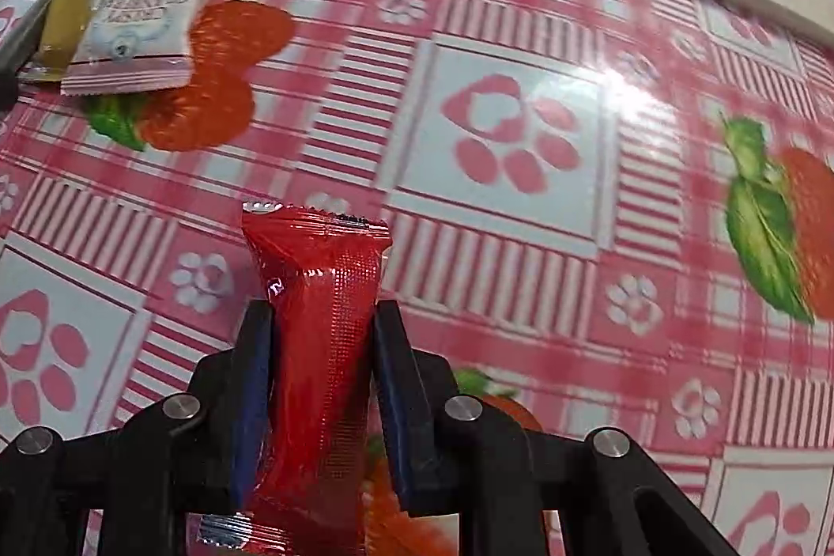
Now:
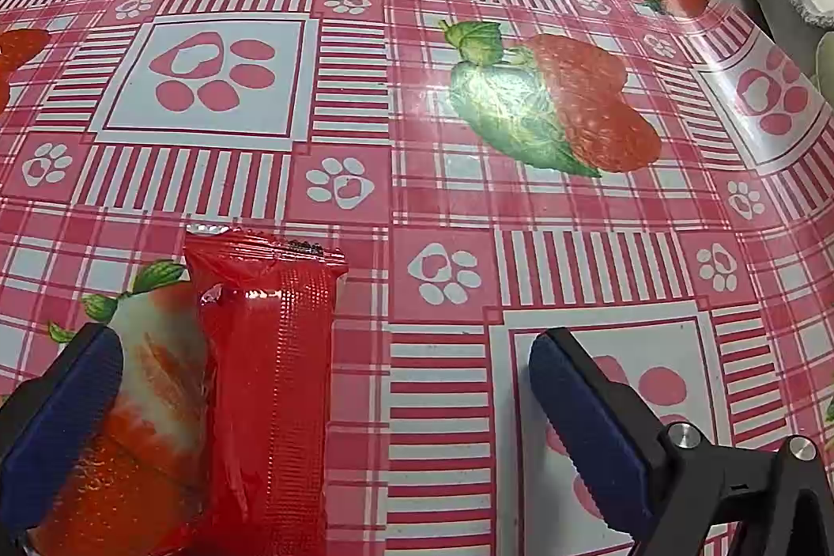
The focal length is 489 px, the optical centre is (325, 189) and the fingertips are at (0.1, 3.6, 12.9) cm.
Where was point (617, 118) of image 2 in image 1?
[833, 259]
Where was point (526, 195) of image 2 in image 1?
[763, 338]
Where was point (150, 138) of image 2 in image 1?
[454, 215]
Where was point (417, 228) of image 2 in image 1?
[686, 362]
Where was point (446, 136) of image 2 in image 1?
[719, 265]
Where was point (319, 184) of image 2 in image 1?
[618, 304]
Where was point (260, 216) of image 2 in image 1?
[565, 332]
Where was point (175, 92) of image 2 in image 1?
[477, 156]
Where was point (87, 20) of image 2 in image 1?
[343, 13]
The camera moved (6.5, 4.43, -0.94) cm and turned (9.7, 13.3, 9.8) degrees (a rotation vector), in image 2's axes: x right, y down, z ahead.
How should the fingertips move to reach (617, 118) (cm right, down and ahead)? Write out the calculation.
Match in image 1: (833, 259)
Lens distortion: significant, but it mostly cancels in the depth
Corrected for the turn = (833, 259) rotated by (-9.7, -13.3, -9.8) degrees = (658, 259)
Disparity in y = 259 − 118 = 141 px
Pixels from centre = 259 − 189 = 70 px
Depth = (focal length × move down − pixels from centre × move ahead) / disparity = (489 × 4.43 − 70 × (-0.94)) / 141 = (2166.27 − (-65.8)) / 141 = 2232.07 / 141 = 15.8 cm
Right of the camera ≈ 10.9 cm
Down from the camera ≈ -2.7 cm
From the fingertips = (right, down, depth) − fingertips = (10.9, -2.7, 15.8) − (0.1, 3.6, 12.9) = (10.8, -6.3, 2.9) cm
Between the fingers? no
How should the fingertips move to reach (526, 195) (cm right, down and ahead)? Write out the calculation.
Match in image 1: (763, 338)
Lens distortion: too large to triangulate
Depth by eye ≈ 14.0 cm
Right of the camera ≈ 6.1 cm
Down from the camera ≈ 0.2 cm
From the fingertips = (right, down, depth) − fingertips = (6.1, 0.2, 14.0) − (0.1, 3.6, 12.9) = (6.0, -3.4, 1.1) cm
Between the fingers? no
